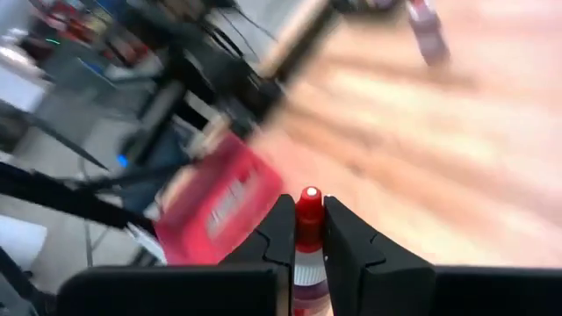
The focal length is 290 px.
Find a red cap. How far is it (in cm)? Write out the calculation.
Location: (309, 207)
Endpoints: (310, 187), (310, 252)
Apparent size = 252 - 187 = 65 px
True size: about 2.3 cm
Distance = focal length * true size / apparent size = 290 * 2.3 / 65 = 10.3 cm
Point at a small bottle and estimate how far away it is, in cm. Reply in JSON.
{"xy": [424, 21], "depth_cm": 39.9}
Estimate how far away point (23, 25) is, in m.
3.172
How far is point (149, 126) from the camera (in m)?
0.907
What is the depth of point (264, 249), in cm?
6.5
